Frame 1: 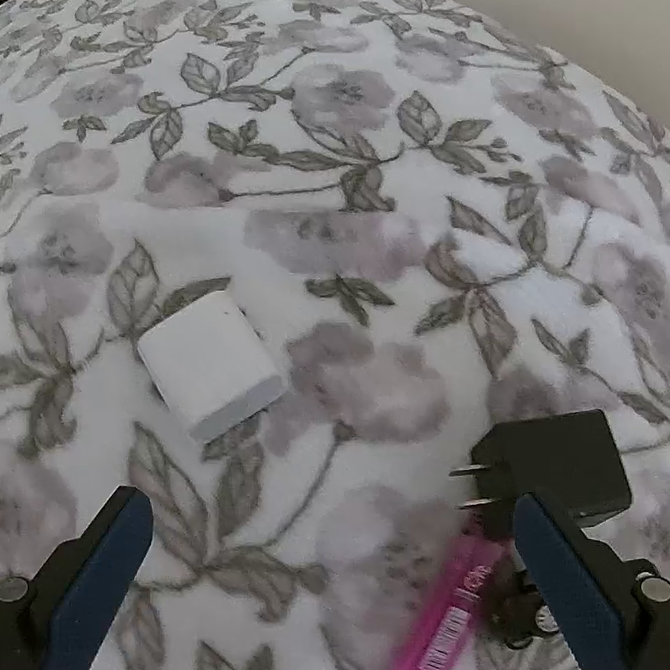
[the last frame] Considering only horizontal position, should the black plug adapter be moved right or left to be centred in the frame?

left

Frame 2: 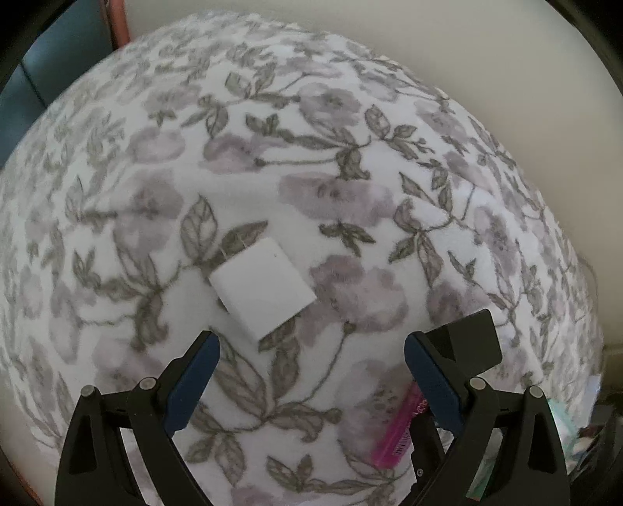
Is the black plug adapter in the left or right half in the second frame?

right

